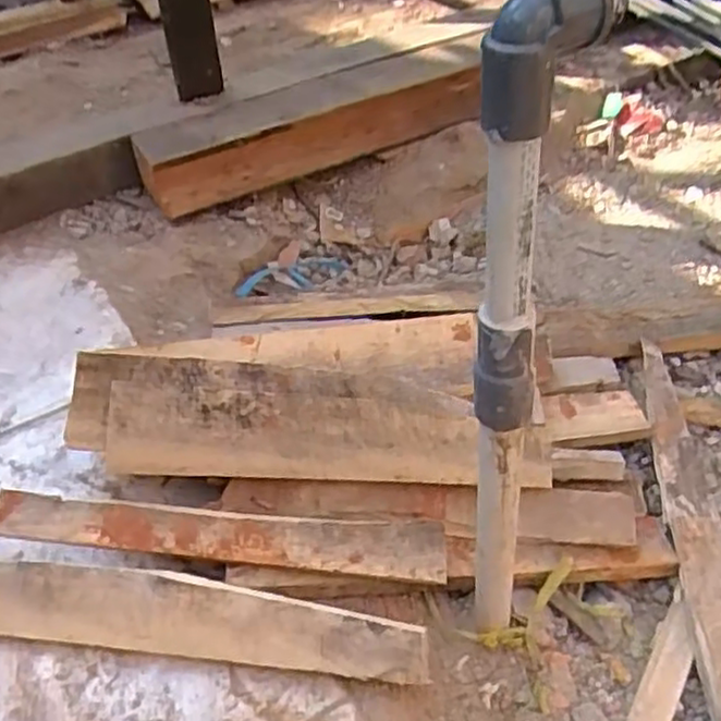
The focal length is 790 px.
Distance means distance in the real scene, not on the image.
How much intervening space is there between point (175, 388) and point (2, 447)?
0.781ft

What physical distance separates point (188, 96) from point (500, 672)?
3.182 feet

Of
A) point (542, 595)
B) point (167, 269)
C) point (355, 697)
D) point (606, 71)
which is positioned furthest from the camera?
point (606, 71)

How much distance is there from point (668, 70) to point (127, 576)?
1325 mm

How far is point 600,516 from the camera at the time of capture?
2.107 feet

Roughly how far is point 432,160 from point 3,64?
105.4 cm

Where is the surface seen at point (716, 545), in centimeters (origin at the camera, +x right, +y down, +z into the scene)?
(29.4, 15.3, 65.5)

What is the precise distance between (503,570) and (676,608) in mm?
200

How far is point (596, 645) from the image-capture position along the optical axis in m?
0.627

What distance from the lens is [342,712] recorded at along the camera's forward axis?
0.542 metres

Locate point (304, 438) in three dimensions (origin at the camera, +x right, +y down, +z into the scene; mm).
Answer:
(-45, 62, 627)

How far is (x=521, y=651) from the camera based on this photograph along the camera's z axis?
0.603 m

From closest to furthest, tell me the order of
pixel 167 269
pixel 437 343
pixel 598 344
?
pixel 437 343
pixel 598 344
pixel 167 269

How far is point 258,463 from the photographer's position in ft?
2.036

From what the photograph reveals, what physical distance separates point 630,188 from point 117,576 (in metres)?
0.944

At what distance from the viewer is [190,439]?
620 millimetres

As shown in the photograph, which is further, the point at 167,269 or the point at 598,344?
the point at 167,269

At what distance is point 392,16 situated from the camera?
1.820 m

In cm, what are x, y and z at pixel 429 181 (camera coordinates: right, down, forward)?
(10.2, -26.5, 115.9)

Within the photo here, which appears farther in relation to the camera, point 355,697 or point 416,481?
point 416,481

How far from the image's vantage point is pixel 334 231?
3.564 feet

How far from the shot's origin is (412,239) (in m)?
1.095

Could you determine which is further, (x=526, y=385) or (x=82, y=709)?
(x=82, y=709)
